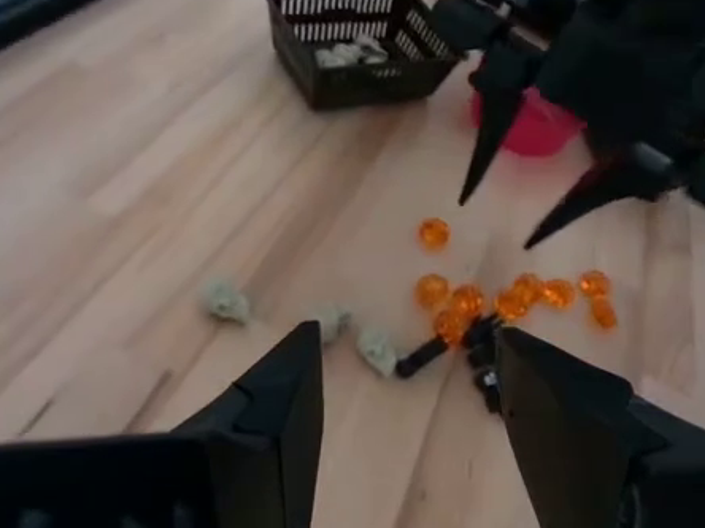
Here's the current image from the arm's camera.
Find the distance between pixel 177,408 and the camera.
27.8 cm.
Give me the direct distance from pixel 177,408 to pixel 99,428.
3.7 cm.
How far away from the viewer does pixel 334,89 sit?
42.1 cm.
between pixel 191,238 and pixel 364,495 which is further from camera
Pixel 191,238.
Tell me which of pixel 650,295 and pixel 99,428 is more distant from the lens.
Pixel 650,295.
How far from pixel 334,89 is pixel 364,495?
30.5 cm.
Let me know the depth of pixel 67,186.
33.9 cm.
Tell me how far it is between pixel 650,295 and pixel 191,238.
36.1 cm.
